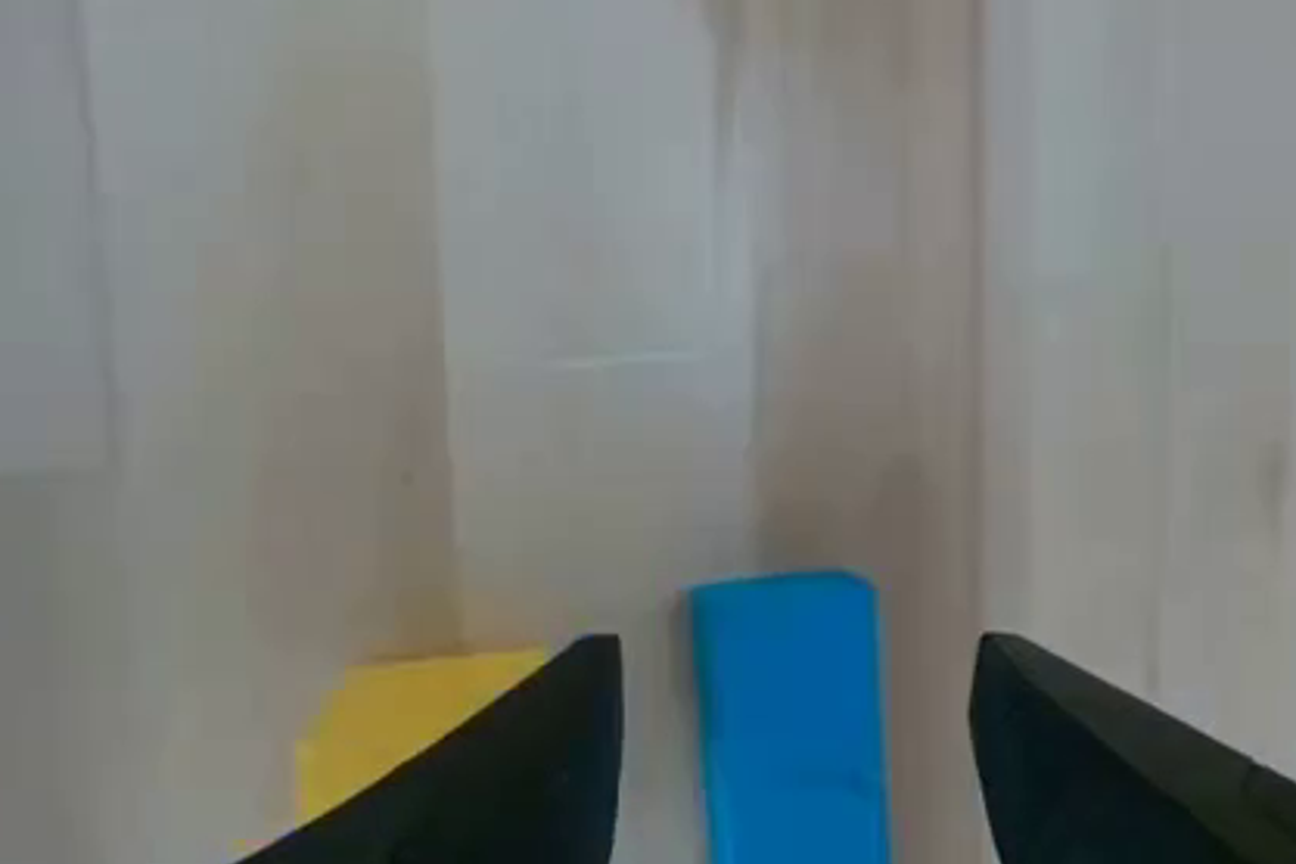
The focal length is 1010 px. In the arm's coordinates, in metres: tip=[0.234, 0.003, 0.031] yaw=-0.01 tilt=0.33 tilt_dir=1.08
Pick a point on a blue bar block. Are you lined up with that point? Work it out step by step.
Blue bar block: pixel (794, 800)
Going straight down, the gripper lands at: (754, 633)
Error right in the image ≈ 0.006 m
Error up in the image ≈ -0.024 m
Image right, in the arm's axes = (cos(yaw), sin(yaw)) = (cos(-0.01), sin(-0.01)) = (1.000, -0.010)
Image up, in the arm's axes = (-sin(yaw), cos(yaw)) = (0.010, 1.000)
Move = error right * image right + error up * image up = 0.006 * (1.000, -0.010) + (-0.024) * (0.010, 1.000) = (0.006, -0.024) m
New position = tip + move = (0.234, 0.003) + (0.006, -0.024) = (0.240, -0.021) m
Length of the move = sqrt(0.006^2 + (-0.024)^2) = 0.025 m
Lined up (within 0.02 m)? 0.025 >= 0.02, so no
